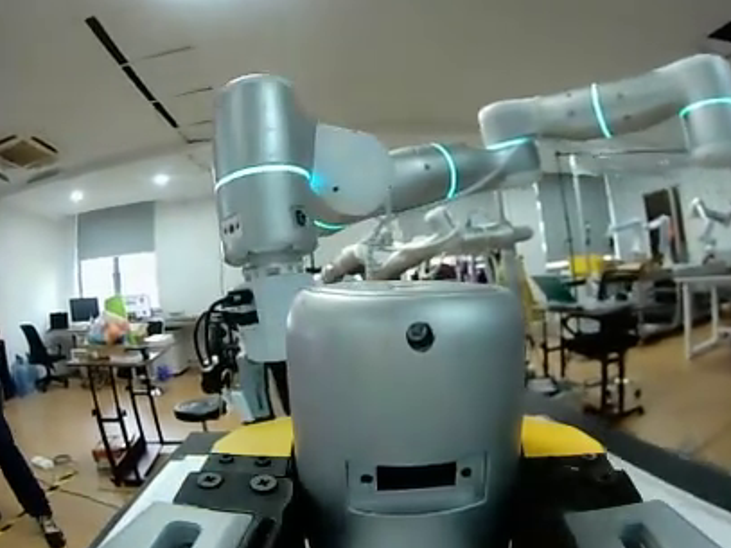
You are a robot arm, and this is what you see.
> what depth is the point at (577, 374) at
~267.1 cm
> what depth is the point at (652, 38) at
~188.3 cm
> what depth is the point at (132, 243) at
~441.0 cm
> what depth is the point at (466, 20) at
~205.1 cm
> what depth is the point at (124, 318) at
~186.8 cm
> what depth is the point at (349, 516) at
~6.7 cm
